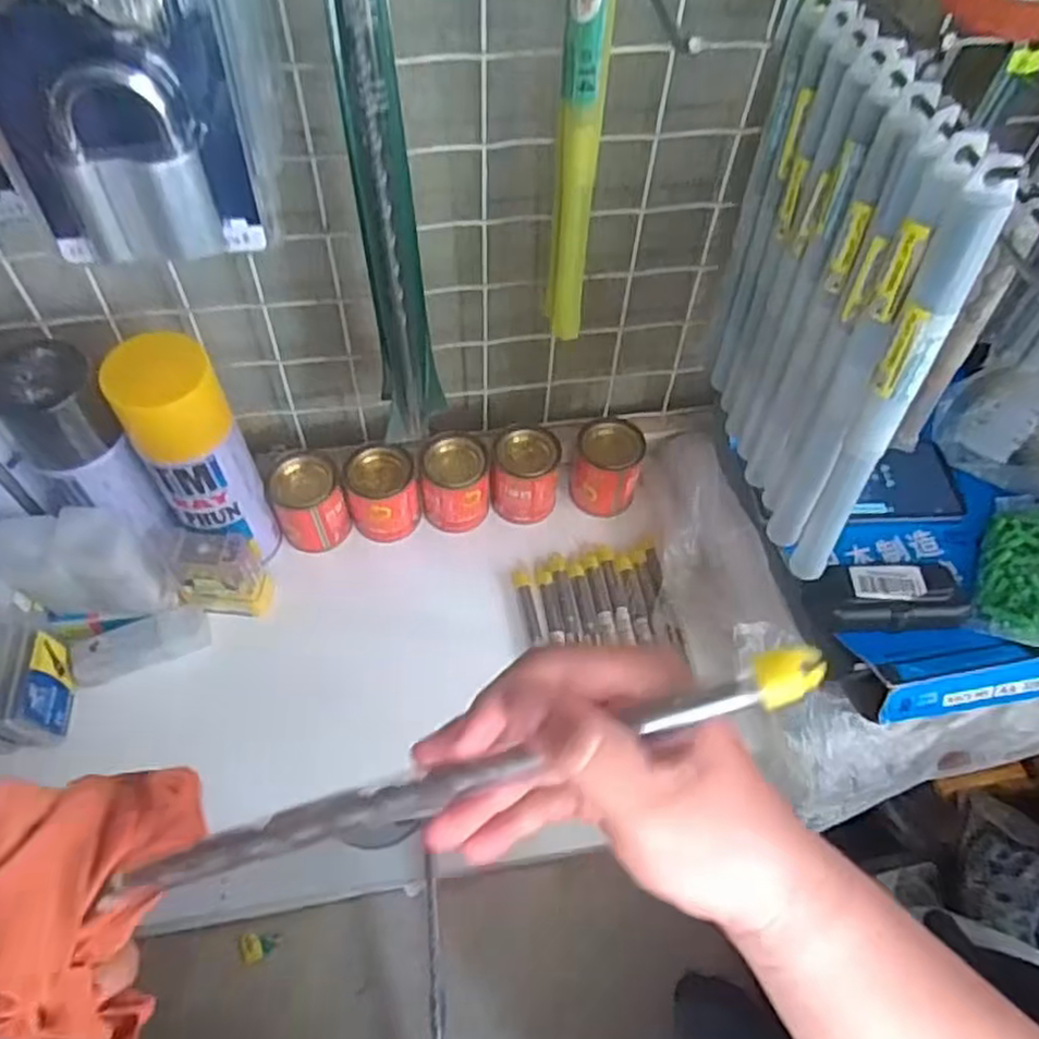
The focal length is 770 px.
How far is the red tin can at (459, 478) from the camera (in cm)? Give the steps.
Edges: (454, 434), (454, 533)
Real size ≈ 8.1 cm
Size in the image = 533 - 434 = 99 px
Depth = focal length · real size / size in the image = 770 · 8.1 / 99 = 63.0 cm
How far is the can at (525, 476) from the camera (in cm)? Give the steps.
Edges: (525, 428), (525, 525)
Real size ≈ 8.0 cm
Size in the image = 525 - 428 = 97 px
Depth = focal length · real size / size in the image = 770 · 8.0 / 97 = 63.5 cm
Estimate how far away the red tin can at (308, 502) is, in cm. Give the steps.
Edges: (294, 453), (321, 552)
Real size ≈ 8.2 cm
Size in the image = √((321 - 294)² + (552 - 453)²) = 103 px
Depth = focal length · real size / size in the image = 770 · 8.2 / 103 = 61.3 cm
